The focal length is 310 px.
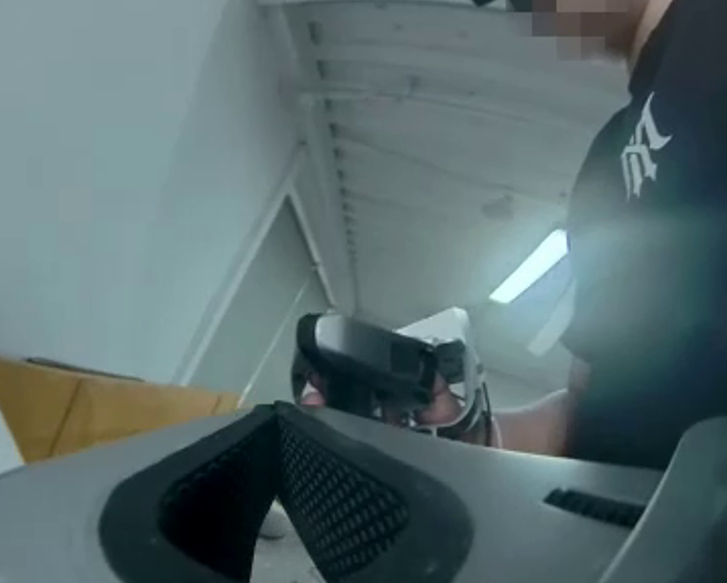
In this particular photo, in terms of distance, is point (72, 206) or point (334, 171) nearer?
point (72, 206)

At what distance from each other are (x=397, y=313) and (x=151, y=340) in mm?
3659

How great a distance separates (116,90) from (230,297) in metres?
1.24

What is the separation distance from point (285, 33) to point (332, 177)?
1.23 m

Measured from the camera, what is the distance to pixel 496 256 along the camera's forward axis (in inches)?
104.14

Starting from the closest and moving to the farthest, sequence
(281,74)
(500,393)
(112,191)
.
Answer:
1. (112,191)
2. (281,74)
3. (500,393)

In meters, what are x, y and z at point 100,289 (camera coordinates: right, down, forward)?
(-0.897, 0.019, 0.806)

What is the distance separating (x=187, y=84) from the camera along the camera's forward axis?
2.819 feet

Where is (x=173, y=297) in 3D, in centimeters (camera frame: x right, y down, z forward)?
(-85.7, 4.8, 122.4)

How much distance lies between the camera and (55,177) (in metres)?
0.52

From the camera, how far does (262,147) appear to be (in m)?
1.52

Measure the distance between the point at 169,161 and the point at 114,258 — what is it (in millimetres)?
436

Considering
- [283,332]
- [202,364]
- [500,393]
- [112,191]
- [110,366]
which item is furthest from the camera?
[500,393]

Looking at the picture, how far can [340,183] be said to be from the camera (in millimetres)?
2422

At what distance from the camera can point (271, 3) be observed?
946 mm

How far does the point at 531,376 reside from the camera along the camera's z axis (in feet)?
15.19

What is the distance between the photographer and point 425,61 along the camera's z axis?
1.34 m

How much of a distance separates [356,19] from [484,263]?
216.5 centimetres

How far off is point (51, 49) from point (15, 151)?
0.30 meters

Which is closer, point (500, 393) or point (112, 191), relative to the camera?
point (112, 191)

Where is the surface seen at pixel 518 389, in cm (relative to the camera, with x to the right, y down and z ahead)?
(234.8, 144.5, 465.8)

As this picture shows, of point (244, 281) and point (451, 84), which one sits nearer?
point (451, 84)

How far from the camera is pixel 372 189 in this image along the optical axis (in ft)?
7.79
